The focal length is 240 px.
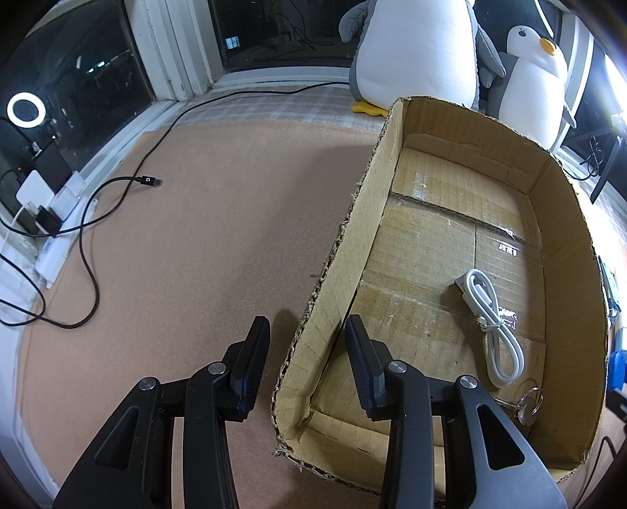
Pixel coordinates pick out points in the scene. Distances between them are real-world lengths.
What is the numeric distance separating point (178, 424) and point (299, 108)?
1.200ft

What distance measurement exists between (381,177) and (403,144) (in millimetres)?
107

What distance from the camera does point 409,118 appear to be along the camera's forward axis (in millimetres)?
189

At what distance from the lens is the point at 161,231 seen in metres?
0.187

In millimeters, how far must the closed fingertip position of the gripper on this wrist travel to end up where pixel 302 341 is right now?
55

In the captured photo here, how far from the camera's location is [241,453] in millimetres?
101

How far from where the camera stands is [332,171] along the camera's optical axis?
8.07 inches

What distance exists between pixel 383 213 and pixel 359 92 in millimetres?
202

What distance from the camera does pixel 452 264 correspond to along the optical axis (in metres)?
0.145

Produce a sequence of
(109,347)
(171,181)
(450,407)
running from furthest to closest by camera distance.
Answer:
1. (171,181)
2. (109,347)
3. (450,407)

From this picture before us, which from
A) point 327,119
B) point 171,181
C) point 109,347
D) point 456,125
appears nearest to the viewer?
point 109,347

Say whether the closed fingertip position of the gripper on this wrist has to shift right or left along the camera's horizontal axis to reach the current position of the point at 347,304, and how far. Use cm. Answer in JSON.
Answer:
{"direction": "right", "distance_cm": 2.1}

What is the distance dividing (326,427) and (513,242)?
7.68 inches

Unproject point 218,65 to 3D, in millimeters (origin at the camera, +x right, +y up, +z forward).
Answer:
(-187, 403, 350)

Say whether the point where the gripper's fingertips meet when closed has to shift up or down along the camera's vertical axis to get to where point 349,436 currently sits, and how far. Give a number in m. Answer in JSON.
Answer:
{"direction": "down", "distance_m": 0.050}

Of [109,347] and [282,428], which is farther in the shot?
[109,347]

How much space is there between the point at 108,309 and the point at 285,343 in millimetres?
160

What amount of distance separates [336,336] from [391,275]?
0.053m

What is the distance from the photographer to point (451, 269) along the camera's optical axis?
0.471 ft

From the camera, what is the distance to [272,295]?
0.151 m

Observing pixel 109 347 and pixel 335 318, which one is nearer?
pixel 335 318

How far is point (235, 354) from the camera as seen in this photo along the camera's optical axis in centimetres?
9.0

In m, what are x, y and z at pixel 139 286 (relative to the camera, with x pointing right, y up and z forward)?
(-0.137, -0.021, 0.161)

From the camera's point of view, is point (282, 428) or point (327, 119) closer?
point (282, 428)

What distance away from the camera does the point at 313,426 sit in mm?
95

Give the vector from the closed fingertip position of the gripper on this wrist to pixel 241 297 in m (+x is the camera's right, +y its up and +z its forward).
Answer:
(-0.043, 0.011, 0.021)

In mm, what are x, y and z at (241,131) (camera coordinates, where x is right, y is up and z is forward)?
(-84, 159, 260)
